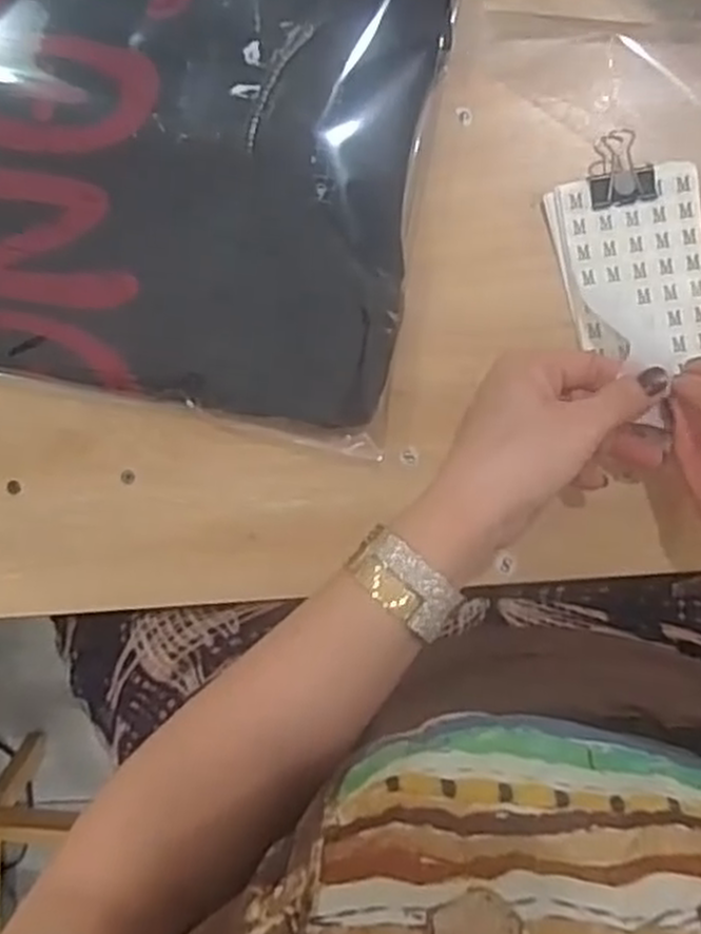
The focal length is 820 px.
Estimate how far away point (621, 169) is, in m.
0.42
